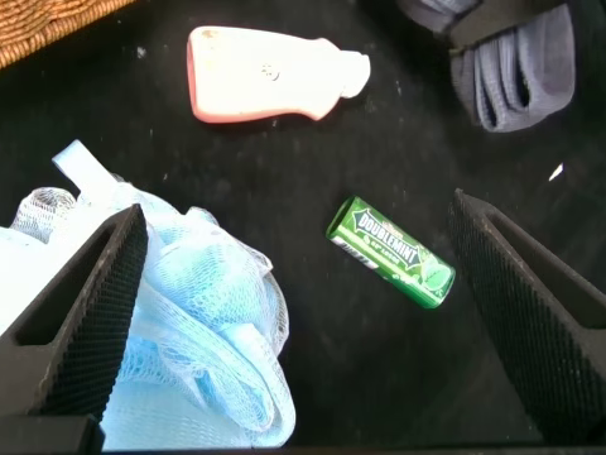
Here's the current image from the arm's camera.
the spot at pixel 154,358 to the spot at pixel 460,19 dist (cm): 25.0
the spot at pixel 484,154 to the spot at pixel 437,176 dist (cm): 4.8
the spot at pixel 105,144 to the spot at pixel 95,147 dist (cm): 0.6
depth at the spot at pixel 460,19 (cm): 25.0
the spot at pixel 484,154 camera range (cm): 31.3
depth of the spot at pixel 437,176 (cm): 29.3
